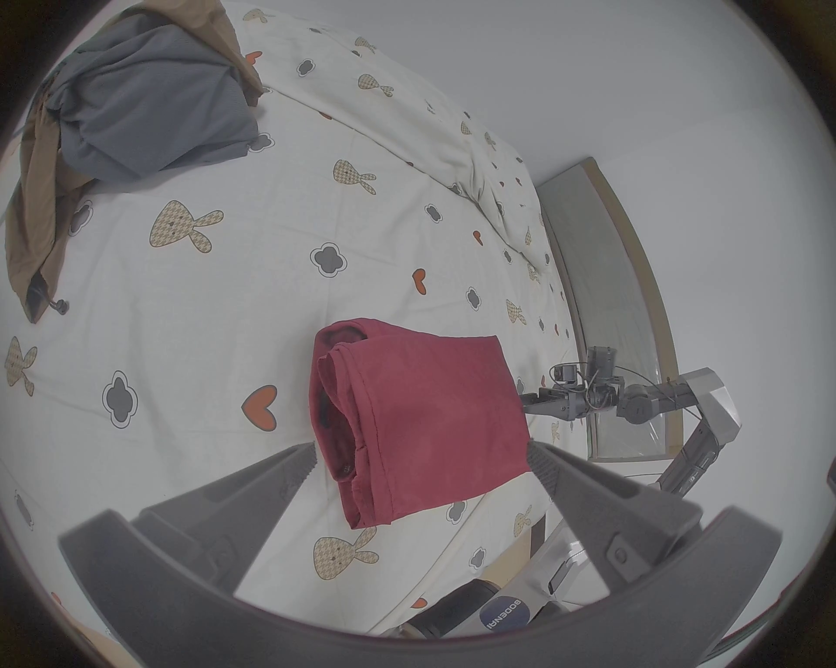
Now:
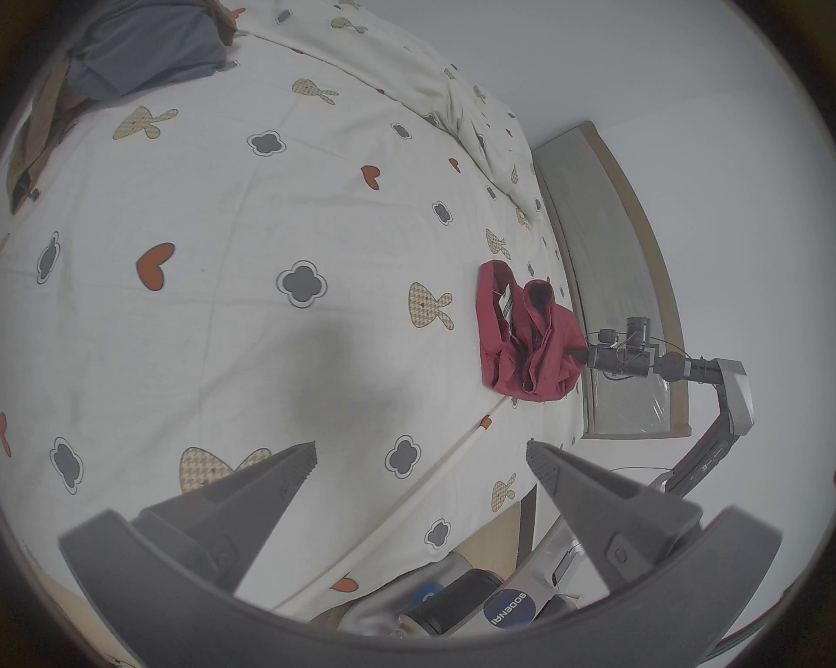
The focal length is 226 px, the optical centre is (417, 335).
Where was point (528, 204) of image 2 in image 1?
[538, 259]
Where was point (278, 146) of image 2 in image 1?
[340, 262]
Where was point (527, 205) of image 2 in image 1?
[538, 260]
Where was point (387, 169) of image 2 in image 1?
[430, 267]
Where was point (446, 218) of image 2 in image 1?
[476, 303]
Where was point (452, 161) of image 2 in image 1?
[476, 233]
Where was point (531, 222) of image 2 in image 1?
[540, 273]
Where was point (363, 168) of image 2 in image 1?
[414, 275]
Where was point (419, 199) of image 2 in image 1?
[455, 291]
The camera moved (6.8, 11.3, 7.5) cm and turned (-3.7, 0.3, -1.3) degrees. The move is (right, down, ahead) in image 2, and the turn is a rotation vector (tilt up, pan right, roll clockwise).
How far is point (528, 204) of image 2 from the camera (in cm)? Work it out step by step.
Match in image 1: (538, 259)
Lens distortion: too large to triangulate
Depth: about 58.0 cm
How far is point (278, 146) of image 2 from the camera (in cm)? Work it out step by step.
Match in image 1: (340, 262)
Lens distortion: too large to triangulate
Depth: about 19.3 cm
